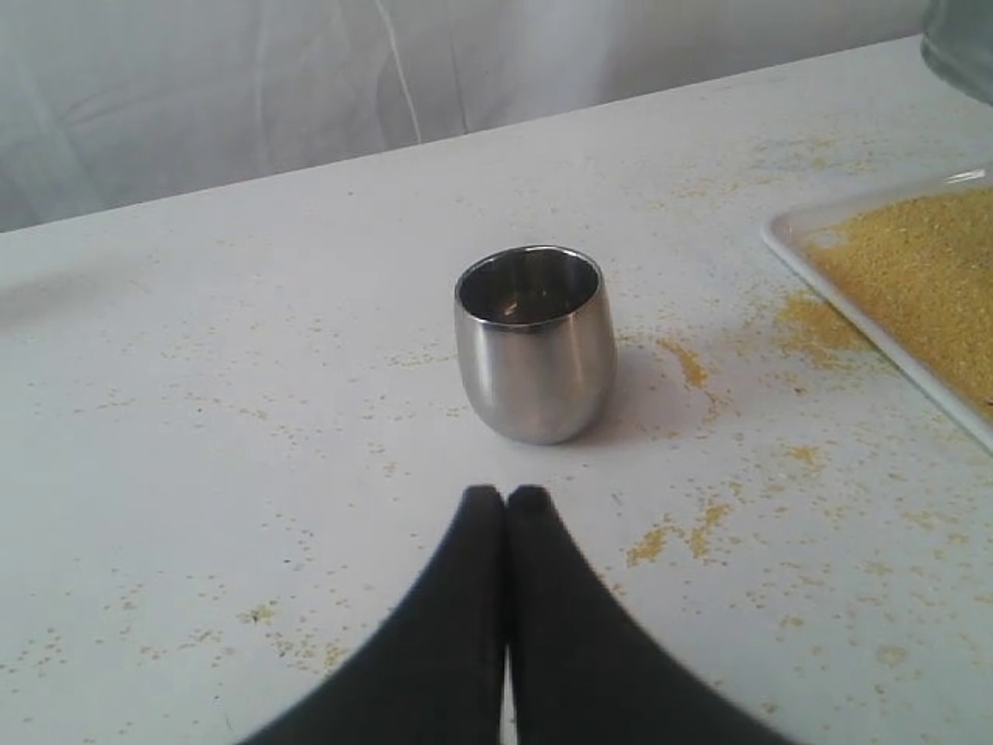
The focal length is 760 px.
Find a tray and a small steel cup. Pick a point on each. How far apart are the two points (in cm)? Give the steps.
Tray: pixel (787, 228), depth ~ 48.5 cm
Small steel cup: pixel (532, 309), depth ~ 36.7 cm
Gap across the image ~ 17.5 cm
Depth gap = 48.5 - 36.7 = 11.8 cm
Total distance = sqrt(gap across the image**2 + depth gap**2) = sqrt(17.5**2 + 11.8**2) = 21.1 cm
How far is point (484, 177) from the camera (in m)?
0.608
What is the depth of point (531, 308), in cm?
36.7
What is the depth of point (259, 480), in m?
0.360
